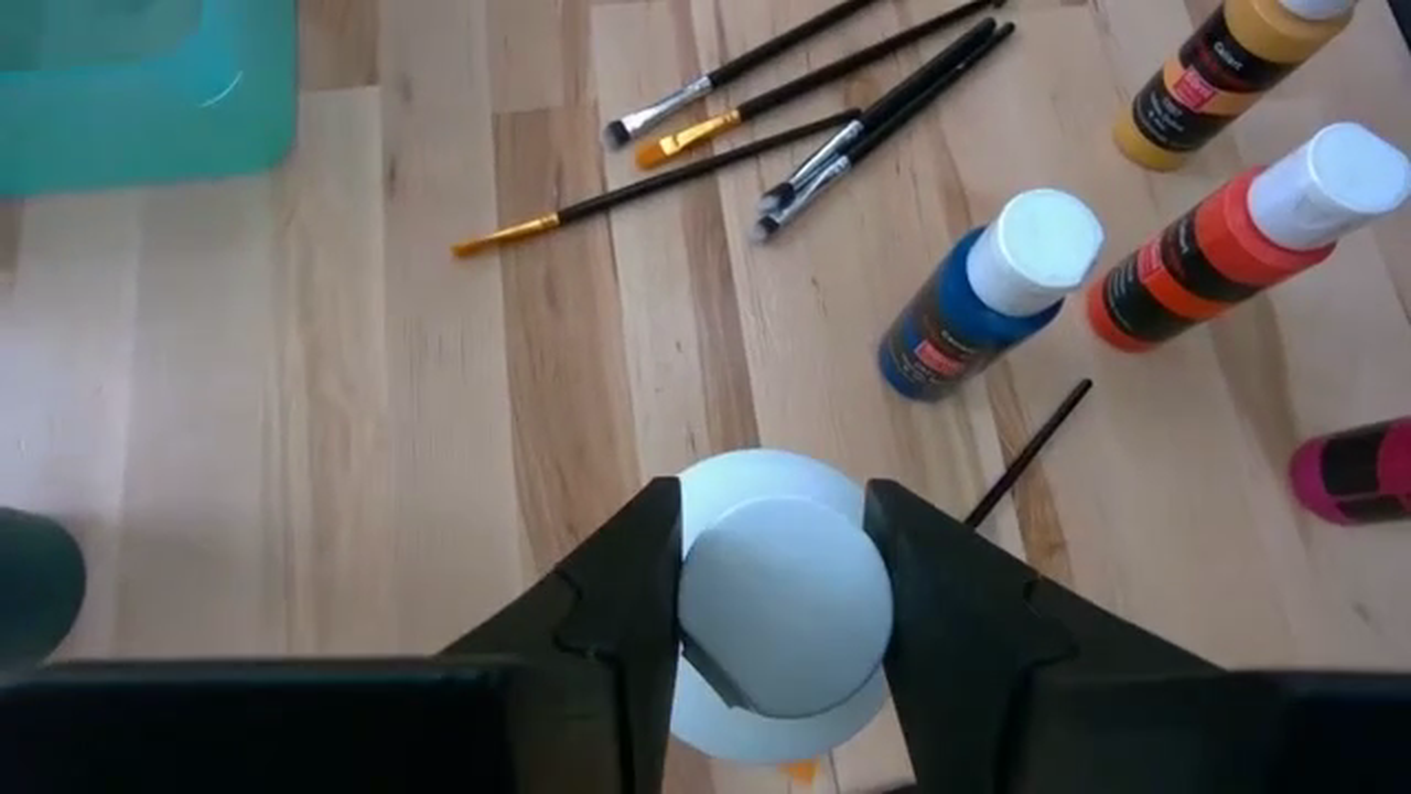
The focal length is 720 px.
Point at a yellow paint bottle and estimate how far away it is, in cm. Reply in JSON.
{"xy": [1262, 34], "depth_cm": 23.1}
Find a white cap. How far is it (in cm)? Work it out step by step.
Position in the image: (1339, 184)
Edges: (1300, 147), (1356, 226)
Size in pixels = √((1356 − 1300)² + (226 − 147)²) = 97 px
Physical size ≈ 2.5 cm
Depth = focal length × physical size ÷ size in pixels = 720 × 2.5 ÷ 97 = 18.6 cm
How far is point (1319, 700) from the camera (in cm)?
3.5
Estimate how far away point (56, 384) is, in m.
0.256
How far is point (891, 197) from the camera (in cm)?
29.1
